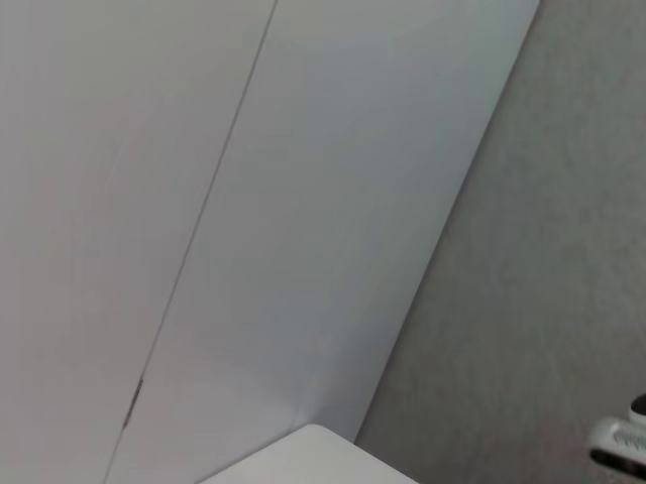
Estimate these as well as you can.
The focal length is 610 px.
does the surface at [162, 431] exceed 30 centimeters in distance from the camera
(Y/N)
Y
